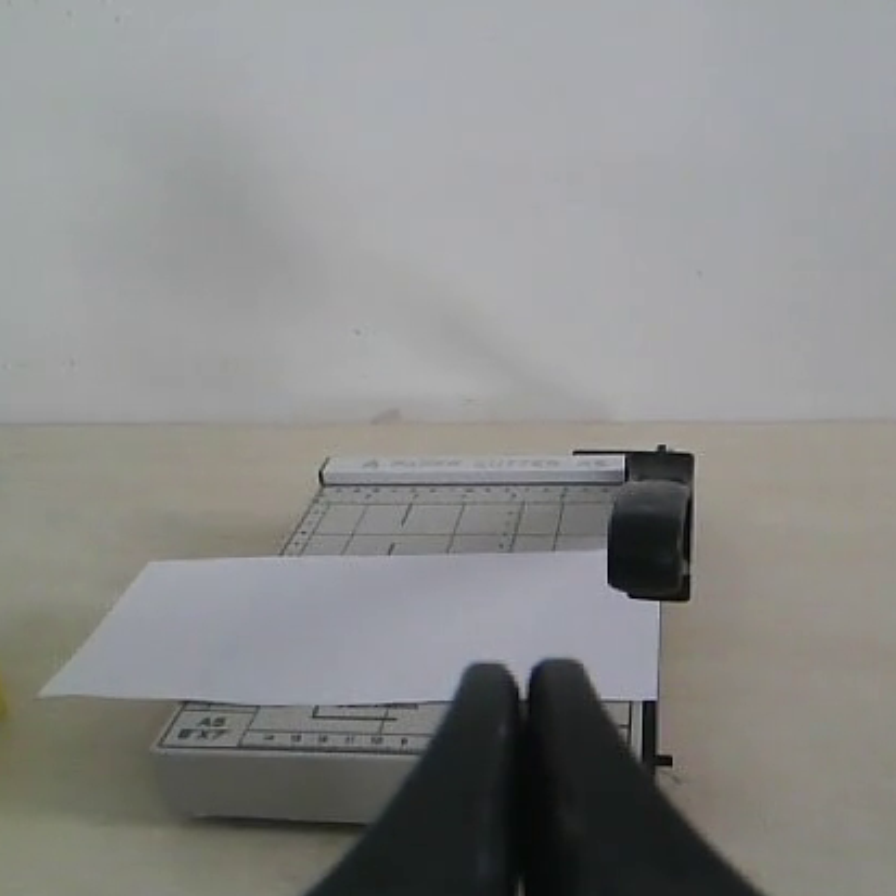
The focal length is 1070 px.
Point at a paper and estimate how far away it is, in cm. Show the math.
Position in the image: (361, 628)
Edge pixels: (93, 633), (657, 625)
Size in pixels = √((657 − 93)² + (633 − 625)²) = 564 px
Actual size ≈ 24.1 cm
Depth = focal length × actual size ÷ size in pixels = 1070 × 24.1 ÷ 564 = 45.7 cm
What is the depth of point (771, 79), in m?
0.601
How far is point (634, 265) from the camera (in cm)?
66.3
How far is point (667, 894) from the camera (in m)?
0.073
